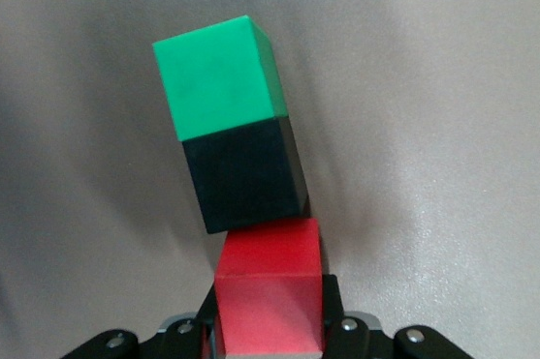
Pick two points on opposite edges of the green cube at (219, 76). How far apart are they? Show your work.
Physical size ≈ 3.3 cm
Opposite edges: (206, 27), (233, 127)
Size in pixels = √((233 − 206)² + (127 − 27)²) = 104 px
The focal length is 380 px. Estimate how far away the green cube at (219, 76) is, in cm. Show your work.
Depth = focal length × physical size / size in pixels = 380 × 3.3 / 104 = 12.1 cm
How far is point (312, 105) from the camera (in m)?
0.158
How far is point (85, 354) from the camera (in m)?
0.102
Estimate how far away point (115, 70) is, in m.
0.164
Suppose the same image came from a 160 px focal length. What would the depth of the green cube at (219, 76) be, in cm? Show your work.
Depth = focal length × physical size / size in pixels = 160 × 3.3 / 104 = 5.1 cm
